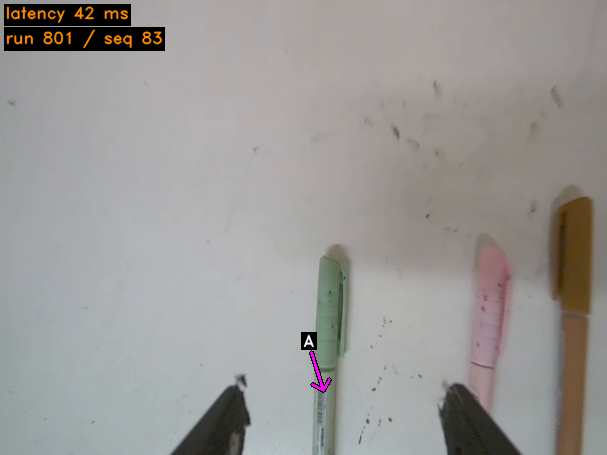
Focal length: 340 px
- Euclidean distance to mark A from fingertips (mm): 111
